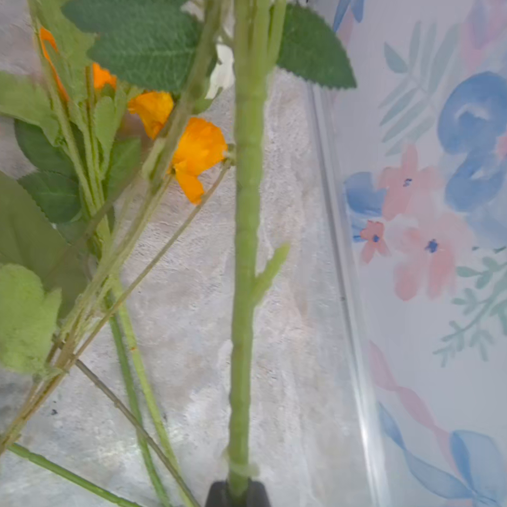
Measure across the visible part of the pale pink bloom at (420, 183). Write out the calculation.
Actual size: about 6.8 cm
Edge pixels: (379, 181), (443, 185)
Apparent size = sqrt((443 - 379)^2 + (185 - 181)^2) = 64 px
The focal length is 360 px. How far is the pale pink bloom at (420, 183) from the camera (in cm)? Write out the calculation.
Depth = focal length * actual size / apparent size = 360 * 6.8 / 64 = 38.2 cm
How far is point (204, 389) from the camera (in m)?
0.299
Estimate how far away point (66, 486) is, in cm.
25.0
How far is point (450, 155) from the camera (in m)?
0.330
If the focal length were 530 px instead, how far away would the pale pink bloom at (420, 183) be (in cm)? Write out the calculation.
Depth = focal length * actual size / apparent size = 530 * 6.8 / 64 = 56.3 cm
